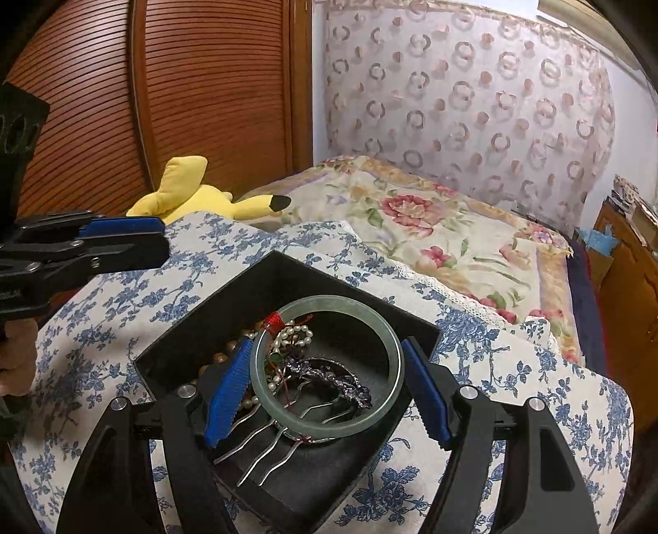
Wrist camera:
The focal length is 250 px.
**How far does the surface at column 318, row 362 lie from the point of view of this shot? Tell me briefly.**
158 millimeters or so.

**Please compare the surface at column 376, row 261 and the surface at column 452, row 82 and say which is nearer to the camera. Tell me briefly.**
The surface at column 376, row 261 is closest.

**Okay, the surface at column 398, row 278 versus the surface at column 163, row 418: which one's closer to the camera? Tell me briefly.**
It looks like the surface at column 163, row 418 is nearer.

**Checking: how far is the surface at column 318, row 362 from the surface at column 398, row 278? Tell me briefly.**
They're about 494 millimeters apart.

**Tell me the distance from the viewpoint to the surface at column 470, row 251. Tell me briefly.**
About 760 millimeters.

